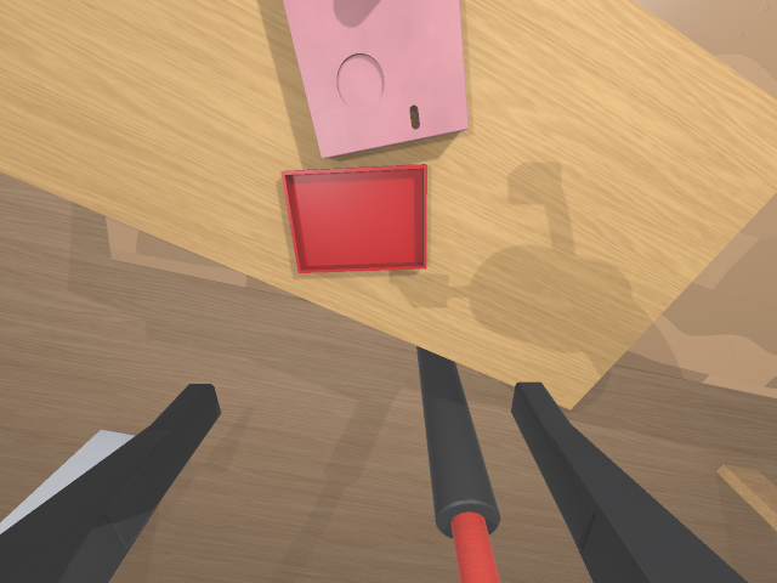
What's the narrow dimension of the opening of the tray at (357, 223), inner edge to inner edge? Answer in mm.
84

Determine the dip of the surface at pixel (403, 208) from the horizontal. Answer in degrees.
0

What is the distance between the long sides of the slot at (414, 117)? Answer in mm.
6

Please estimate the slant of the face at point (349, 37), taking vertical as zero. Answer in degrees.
90

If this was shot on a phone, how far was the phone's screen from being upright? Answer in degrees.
66

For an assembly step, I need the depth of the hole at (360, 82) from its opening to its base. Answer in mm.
3

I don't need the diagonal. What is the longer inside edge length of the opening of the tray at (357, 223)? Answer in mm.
114

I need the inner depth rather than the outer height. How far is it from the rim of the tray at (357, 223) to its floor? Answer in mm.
12

